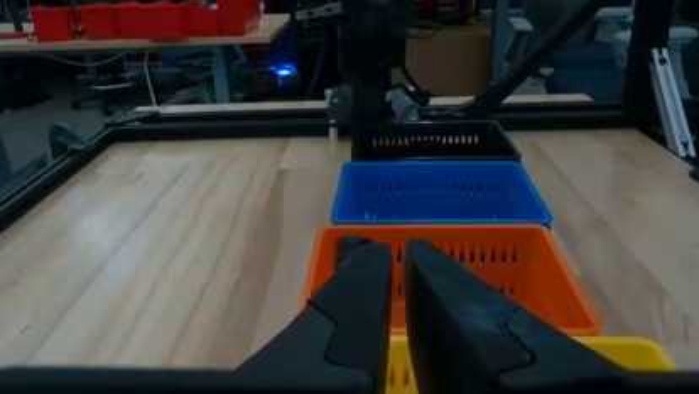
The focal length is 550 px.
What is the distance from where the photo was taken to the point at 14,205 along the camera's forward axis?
0.579m

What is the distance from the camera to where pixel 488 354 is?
0.064m

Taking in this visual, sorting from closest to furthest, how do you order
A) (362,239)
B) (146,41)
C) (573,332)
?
(573,332), (362,239), (146,41)

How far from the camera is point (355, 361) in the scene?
0.061 meters

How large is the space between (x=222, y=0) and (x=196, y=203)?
1644mm

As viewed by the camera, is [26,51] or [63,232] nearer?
[63,232]

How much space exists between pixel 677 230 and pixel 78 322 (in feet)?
1.645

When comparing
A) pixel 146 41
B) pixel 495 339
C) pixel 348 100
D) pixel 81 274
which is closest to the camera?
pixel 495 339

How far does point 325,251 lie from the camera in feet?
1.153

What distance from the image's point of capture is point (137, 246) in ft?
1.659

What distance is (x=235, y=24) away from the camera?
6.729 feet

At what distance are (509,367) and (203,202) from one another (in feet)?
1.805

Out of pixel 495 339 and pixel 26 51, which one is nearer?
pixel 495 339

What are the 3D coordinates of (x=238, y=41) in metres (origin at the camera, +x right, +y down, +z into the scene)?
(-0.403, -0.568, 1.975)

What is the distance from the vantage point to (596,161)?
63.7cm

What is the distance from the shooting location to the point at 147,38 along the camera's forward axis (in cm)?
204.2

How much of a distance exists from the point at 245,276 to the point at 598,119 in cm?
55.5

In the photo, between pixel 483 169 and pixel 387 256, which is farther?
pixel 483 169

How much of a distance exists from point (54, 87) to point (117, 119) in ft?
12.439

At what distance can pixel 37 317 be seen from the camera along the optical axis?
41.0 cm

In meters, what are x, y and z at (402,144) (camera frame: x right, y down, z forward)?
(0.051, -0.051, 0.526)

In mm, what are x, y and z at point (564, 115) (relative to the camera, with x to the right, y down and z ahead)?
(301, -113, 754)

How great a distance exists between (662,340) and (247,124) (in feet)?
1.945
